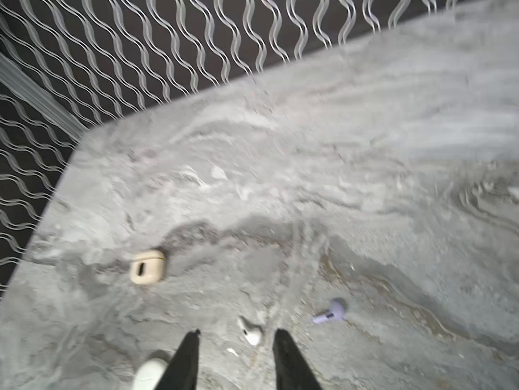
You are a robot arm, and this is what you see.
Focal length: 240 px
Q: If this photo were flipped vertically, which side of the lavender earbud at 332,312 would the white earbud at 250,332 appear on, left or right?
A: left
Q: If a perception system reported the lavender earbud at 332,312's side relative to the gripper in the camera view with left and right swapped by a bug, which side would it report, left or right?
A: left
